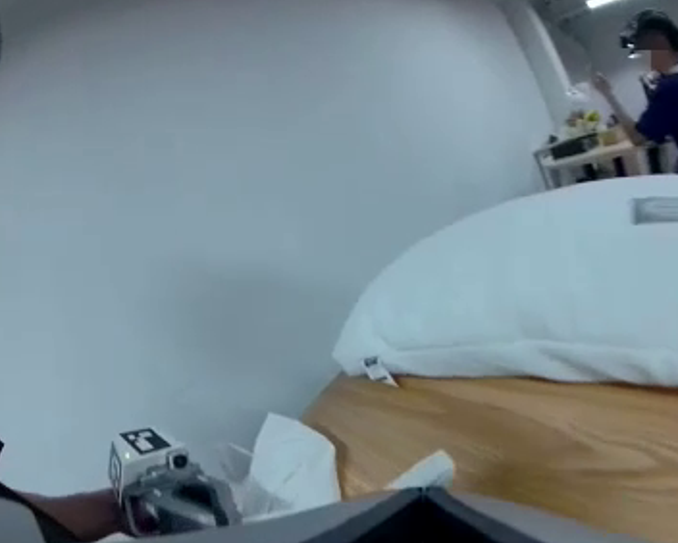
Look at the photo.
Give the pixel coordinates of the pillow. Answer: (596,309)
How far does point (603,347) sit from point (598,205)? Answer: 0.141 m.
